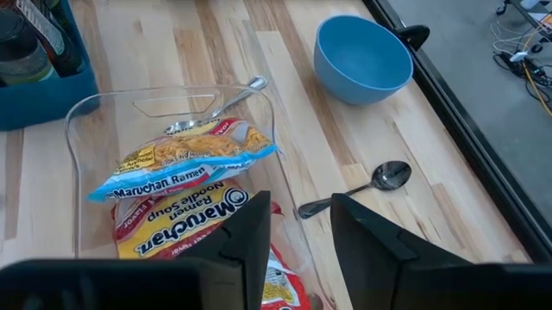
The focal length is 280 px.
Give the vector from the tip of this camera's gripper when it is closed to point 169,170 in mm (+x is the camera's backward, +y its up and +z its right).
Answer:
(-99, 8, -89)

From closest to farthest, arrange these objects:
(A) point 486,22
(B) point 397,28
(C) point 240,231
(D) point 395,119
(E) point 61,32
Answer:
1. (C) point 240,231
2. (E) point 61,32
3. (D) point 395,119
4. (B) point 397,28
5. (A) point 486,22

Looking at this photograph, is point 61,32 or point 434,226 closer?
point 61,32

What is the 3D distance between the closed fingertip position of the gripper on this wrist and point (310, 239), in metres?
0.230

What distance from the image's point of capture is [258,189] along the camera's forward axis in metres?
0.339

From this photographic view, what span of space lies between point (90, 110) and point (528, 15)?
144.35 inches

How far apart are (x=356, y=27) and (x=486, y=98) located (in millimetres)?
2173

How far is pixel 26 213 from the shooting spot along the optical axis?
0.883 feet

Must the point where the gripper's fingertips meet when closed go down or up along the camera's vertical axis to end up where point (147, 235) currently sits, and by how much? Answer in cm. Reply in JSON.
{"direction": "down", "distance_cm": 4.4}

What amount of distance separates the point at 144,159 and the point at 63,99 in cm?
16.4

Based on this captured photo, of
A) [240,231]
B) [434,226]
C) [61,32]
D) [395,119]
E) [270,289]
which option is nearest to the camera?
[240,231]

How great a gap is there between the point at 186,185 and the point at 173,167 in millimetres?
17

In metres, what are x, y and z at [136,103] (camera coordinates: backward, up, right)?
(-0.355, 0.067, -0.176)

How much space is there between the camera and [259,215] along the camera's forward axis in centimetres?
8.1

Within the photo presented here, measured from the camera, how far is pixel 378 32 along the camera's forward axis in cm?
43.9

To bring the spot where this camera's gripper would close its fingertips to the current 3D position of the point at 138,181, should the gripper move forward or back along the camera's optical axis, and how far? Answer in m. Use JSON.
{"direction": "forward", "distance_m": 0.095}

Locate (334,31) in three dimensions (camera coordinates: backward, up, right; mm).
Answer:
(-432, 193, 90)

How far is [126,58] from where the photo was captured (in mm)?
385

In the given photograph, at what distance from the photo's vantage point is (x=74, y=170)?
0.299m

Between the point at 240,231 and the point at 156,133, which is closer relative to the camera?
the point at 240,231

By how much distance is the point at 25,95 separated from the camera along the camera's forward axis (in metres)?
0.270

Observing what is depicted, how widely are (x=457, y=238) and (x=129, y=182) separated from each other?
0.397 m

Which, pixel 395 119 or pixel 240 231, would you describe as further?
pixel 395 119

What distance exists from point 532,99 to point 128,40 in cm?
287.2

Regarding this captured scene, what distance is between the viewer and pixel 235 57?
433 millimetres

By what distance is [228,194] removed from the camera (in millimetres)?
247

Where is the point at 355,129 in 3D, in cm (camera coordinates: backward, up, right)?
(-42.0, 4.0, 12.0)
